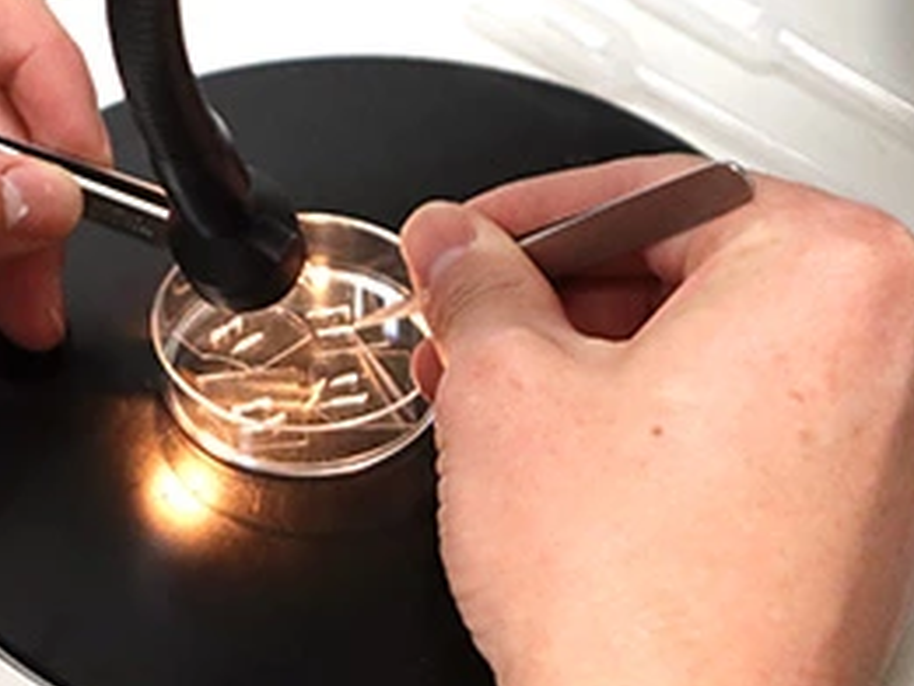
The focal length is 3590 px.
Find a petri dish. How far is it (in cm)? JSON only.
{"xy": [299, 362], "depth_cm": 73.4}
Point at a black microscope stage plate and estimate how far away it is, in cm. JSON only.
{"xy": [124, 481], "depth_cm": 70.3}
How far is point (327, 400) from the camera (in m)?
0.724
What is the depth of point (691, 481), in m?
0.624
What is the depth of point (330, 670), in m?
0.672
